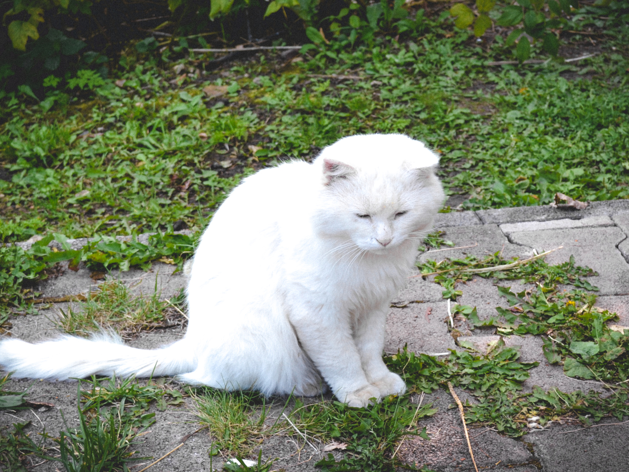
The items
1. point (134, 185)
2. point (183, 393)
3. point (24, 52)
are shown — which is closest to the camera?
point (183, 393)

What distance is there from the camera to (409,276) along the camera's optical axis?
3172 millimetres

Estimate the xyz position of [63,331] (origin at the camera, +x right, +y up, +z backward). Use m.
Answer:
(-1.27, -0.48, -2.87)

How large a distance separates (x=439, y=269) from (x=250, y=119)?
237 centimetres

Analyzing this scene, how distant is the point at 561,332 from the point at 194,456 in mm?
1727

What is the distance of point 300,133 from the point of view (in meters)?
4.60

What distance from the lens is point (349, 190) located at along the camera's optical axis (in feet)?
6.89

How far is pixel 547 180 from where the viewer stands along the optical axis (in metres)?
3.98

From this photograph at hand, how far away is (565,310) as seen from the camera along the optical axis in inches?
108

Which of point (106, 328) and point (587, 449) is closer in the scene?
point (587, 449)

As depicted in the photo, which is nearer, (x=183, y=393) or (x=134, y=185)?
(x=183, y=393)

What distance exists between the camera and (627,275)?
3.00m

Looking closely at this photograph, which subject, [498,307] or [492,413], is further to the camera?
[498,307]

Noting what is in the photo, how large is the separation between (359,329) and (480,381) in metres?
0.56

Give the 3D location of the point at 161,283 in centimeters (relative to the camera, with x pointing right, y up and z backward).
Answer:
(-87, -27, -324)

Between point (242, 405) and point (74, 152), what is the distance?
3.17 meters

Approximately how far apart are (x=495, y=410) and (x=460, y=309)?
2.28 ft

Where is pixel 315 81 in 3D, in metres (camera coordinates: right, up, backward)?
(0.01, 1.44, -5.24)

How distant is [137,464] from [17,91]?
4.57 m

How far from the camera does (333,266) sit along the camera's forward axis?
2.23 metres

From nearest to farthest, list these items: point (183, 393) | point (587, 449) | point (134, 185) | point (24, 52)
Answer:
point (587, 449) < point (183, 393) < point (134, 185) < point (24, 52)

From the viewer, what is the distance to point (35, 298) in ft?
10.2

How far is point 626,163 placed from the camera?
4.12 metres
